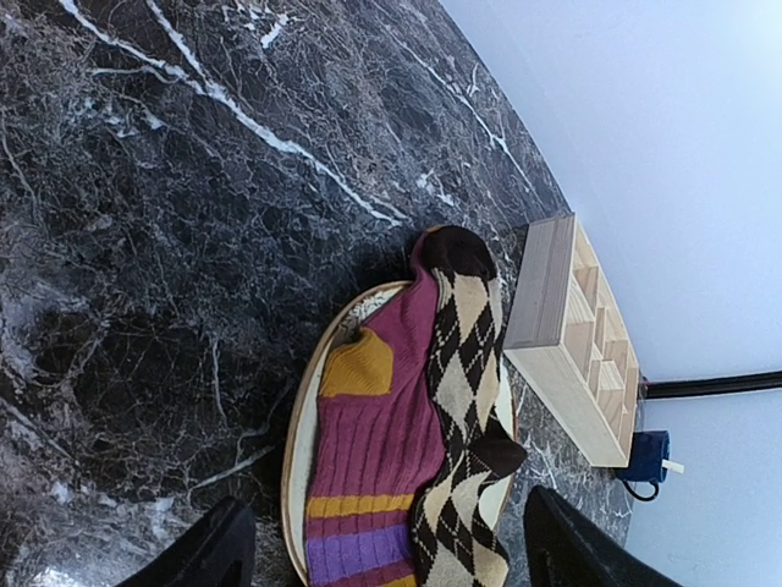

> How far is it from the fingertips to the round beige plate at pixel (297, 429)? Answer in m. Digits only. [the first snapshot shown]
0.085
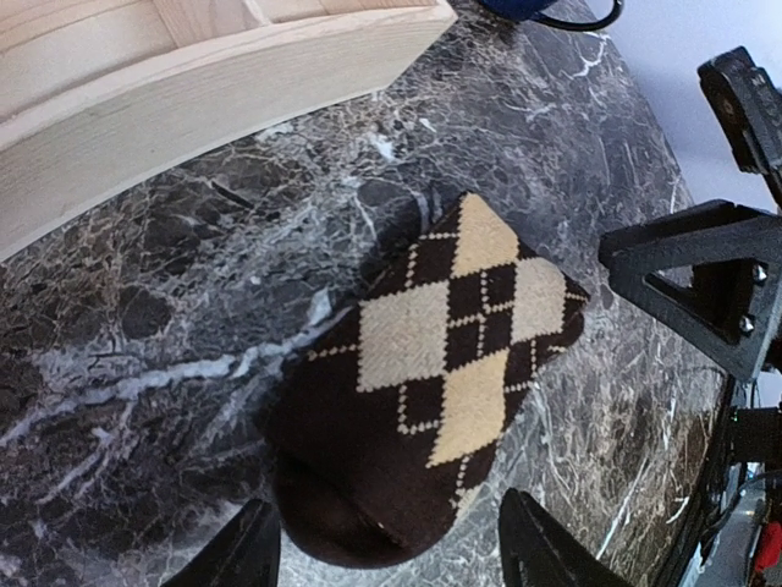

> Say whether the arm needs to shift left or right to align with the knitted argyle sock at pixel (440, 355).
right
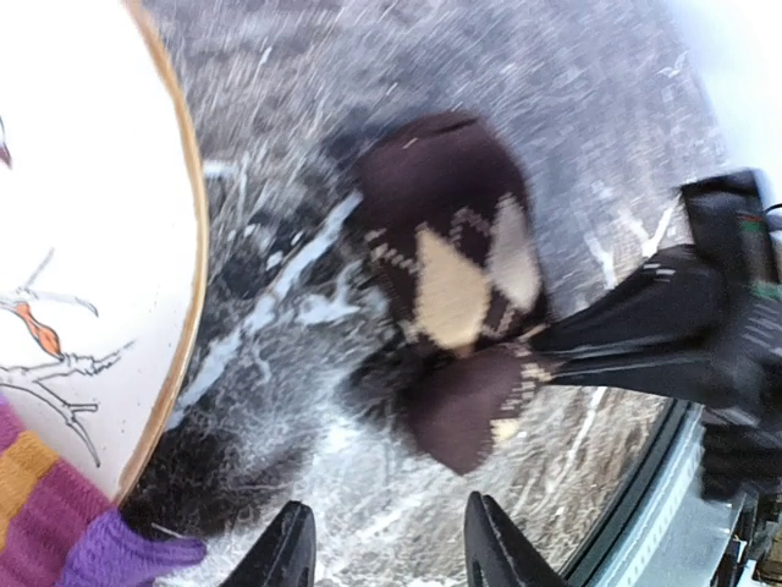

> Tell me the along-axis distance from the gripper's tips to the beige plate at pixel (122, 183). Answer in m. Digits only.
0.026
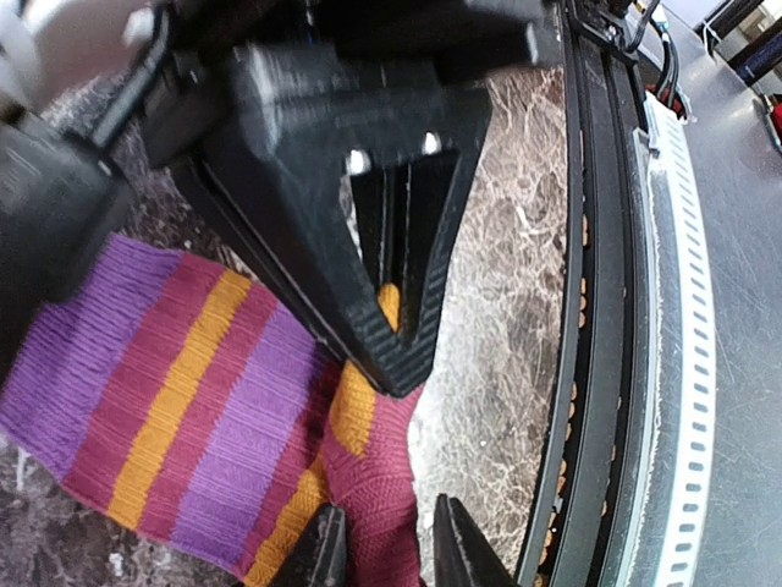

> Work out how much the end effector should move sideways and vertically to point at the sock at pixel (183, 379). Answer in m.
left: 0.060, then up: 0.016
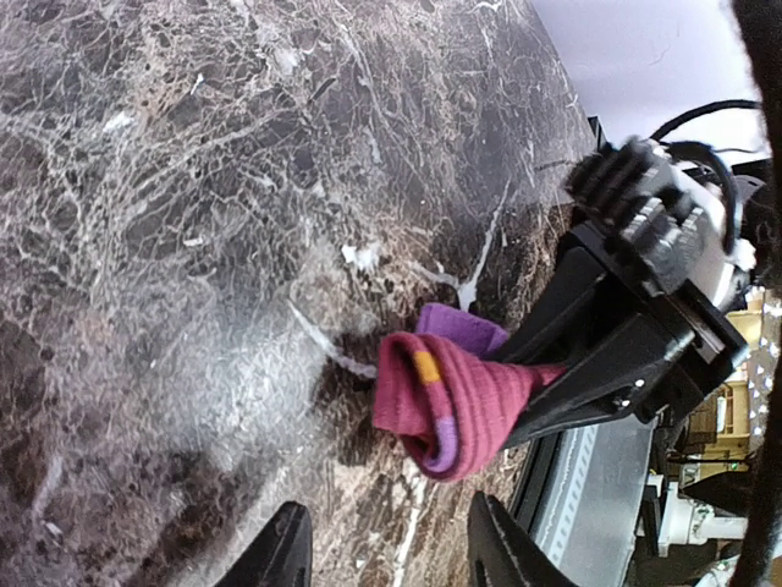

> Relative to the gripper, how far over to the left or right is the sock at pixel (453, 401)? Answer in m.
right: 0.020
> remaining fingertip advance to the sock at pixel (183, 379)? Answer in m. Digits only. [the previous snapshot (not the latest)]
0.031
